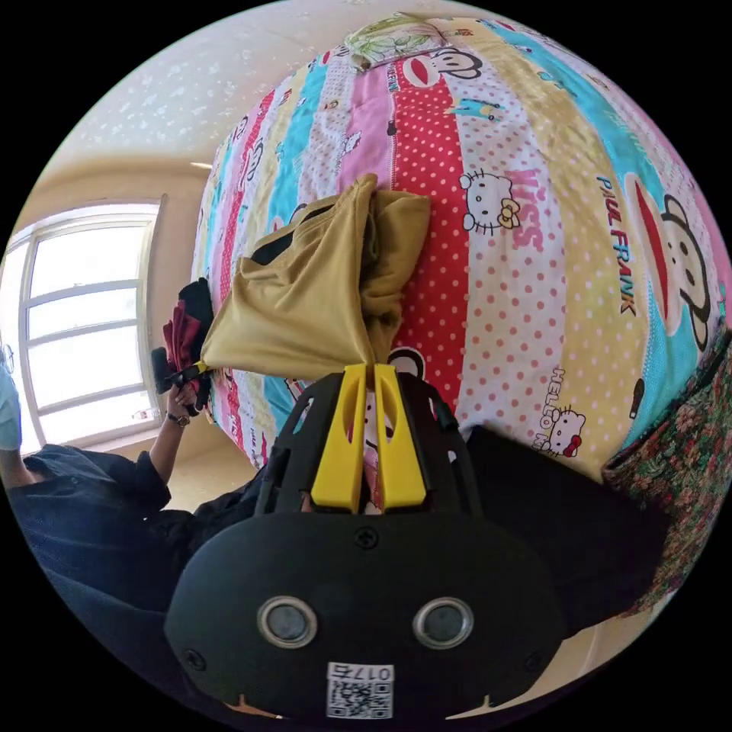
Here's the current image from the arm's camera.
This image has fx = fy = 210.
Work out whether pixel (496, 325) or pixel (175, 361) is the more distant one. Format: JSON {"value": "pixel (175, 361)"}
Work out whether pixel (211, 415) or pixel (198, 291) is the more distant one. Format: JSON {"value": "pixel (211, 415)"}
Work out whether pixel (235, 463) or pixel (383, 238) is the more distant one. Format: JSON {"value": "pixel (235, 463)"}
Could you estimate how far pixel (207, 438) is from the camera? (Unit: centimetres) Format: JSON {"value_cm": 165.8}
